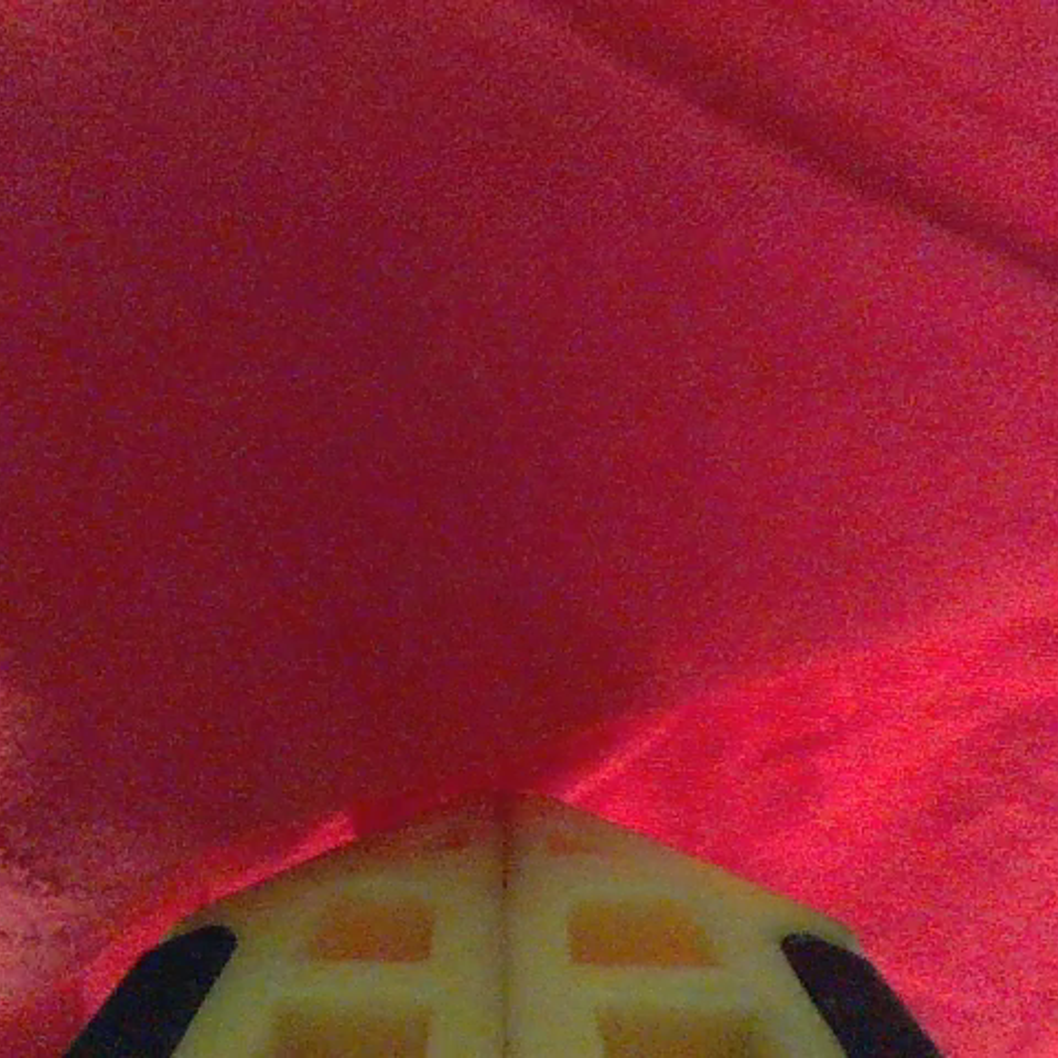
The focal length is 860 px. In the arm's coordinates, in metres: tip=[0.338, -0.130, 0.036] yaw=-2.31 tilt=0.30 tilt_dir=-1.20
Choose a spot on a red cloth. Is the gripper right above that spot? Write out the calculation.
Red cloth: pixel (649, 413)
Spot straight below the gripper: (485, 757)
Error right in the picture ≈ 0.020 m
Error up in the picture ≈ 0.045 m
Picture right, in the arm's axes = (cos(yaw), sin(yaw)) = (cos(-2.31), sin(-2.31)) = (-0.674, -0.739)
Picture up, in the arm's axes = (-sin(yaw), cos(yaw)) = (0.739, -0.674)
Move = error right * picture right + error up * picture up = 0.020 * (-0.674, -0.739) + 0.045 * (0.739, -0.674) = (0.020, -0.045) m
Goal = tip + move = (0.338, -0.130) + (0.020, -0.045) = (0.358, -0.175) m
Length of the move = sqrt(0.020^2 + (-0.045)^2) = 0.049 m
Lined up (within 0.02 m)? 0.049 >= 0.02, so no
